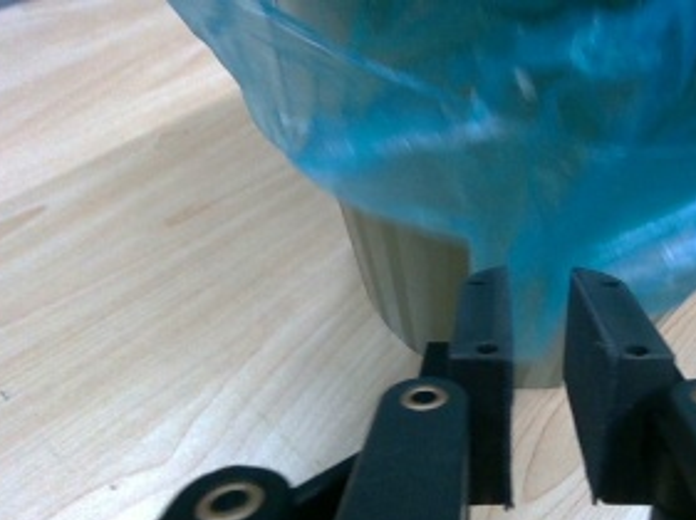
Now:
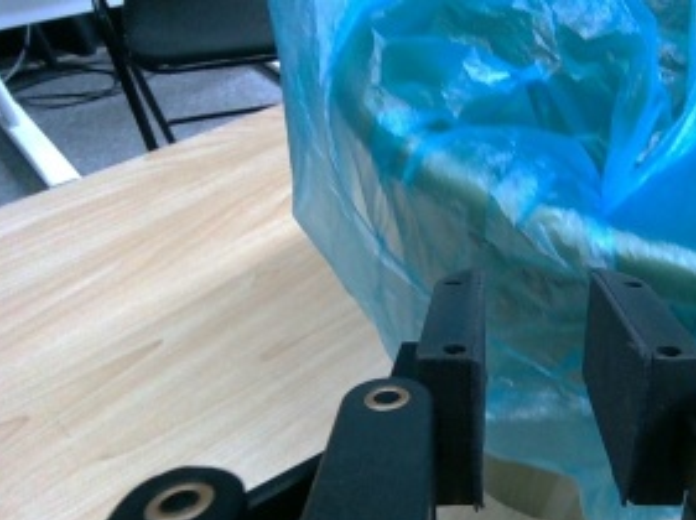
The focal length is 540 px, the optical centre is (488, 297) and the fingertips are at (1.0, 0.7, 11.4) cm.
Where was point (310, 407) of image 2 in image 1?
[224, 274]
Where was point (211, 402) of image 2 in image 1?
[106, 271]
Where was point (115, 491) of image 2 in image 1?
out of view
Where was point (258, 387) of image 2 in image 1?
[163, 254]
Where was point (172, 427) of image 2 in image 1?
[58, 298]
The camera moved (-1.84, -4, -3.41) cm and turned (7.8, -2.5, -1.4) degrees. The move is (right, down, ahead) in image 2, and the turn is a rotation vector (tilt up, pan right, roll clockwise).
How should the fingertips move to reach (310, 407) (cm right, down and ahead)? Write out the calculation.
In image 1: (224, 274)
Lens distortion: small
Without the rotation = (224, 274) rotated by (-7.8, 2.5, 1.4) degrees = (252, 341)
Disparity in y = 341 - 407 = -66 px
Pixels from centre = 341 - 297 = 44 px
Depth = (focal length * move down - pixels from centre * move ahead) / disparity = (540 * (-4) - 44 * (-3.41)) / (-66) = (-2160 - (-150.04)) / (-66) = -2009.96 / (-66) = 30.5 cm
Right of the camera = (x - centre x) * depth / focal length = (310 - 488) * 30.5 / 540 = -10.1 cm
Down from the camera = (y - centre y) * depth / focal length = (407 - 297) * 30.5 / 540 = 6.2 cm
From the fingertips = (right, down, depth) - fingertips = (-10.1, 6.2, 30.5) - (1.0, 0.7, 11.4) = (-11.1, 5.5, 19.1) cm
Between the fingers? no
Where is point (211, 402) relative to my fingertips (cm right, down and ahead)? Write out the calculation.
In image 1: (106, 271)
Lens distortion: small
Without the rotation = (106, 271) rotated by (-7.8, 2.5, 1.4) degrees = (140, 336)
Disparity in x = 140 - 211 = -71 px
Pixels from centre = 140 - 488 = -348 px
Depth = (focal length * move right - pixels from centre * move ahead) / disparity = (540 * (-1.84) - (-348) * (-3.41)) / (-71) = (-993.6 - 1186.68) / (-71) = -2180.28 / (-71) = 30.7 cm
Right of the camera = (x - centre x) * depth / focal length = (211 - 488) * 30.7 / 540 = -15.7 cm
Down from the camera = (y - centre y) * depth / focal length = (402 - 297) * 30.7 / 540 = 6.0 cm
From the fingertips = (right, down, depth) - fingertips = (-15.7, 6.0, 30.7) - (1.0, 0.7, 11.4) = (-16.7, 5.3, 19.3) cm
Between the fingers? no
